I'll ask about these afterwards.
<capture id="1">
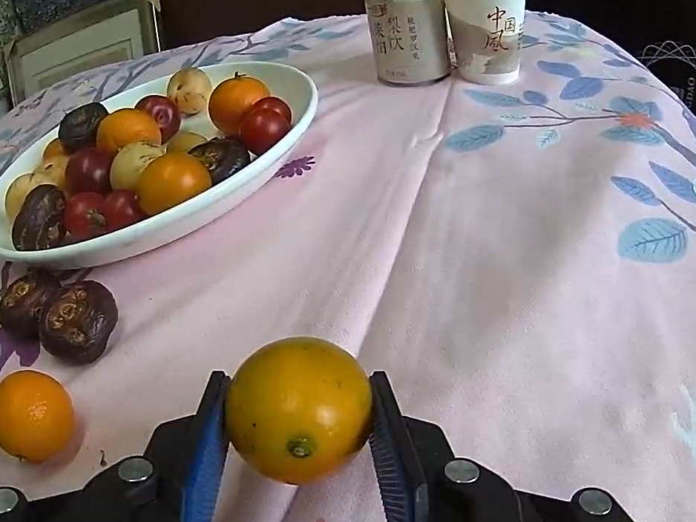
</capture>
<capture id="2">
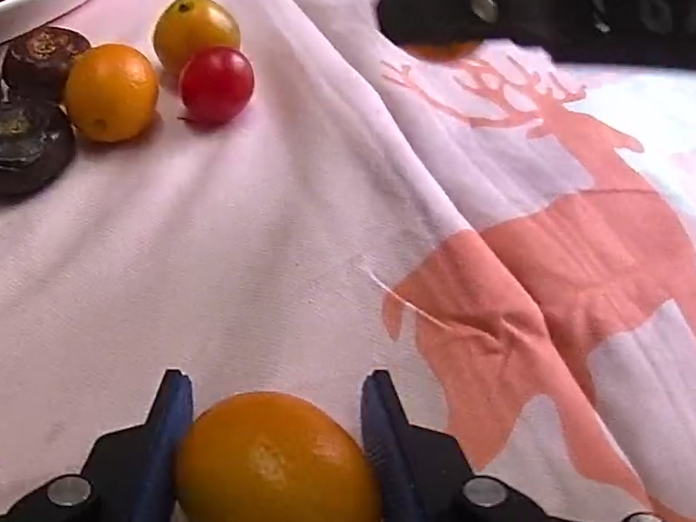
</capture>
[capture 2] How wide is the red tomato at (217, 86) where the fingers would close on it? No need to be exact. Probably around 3 cm.
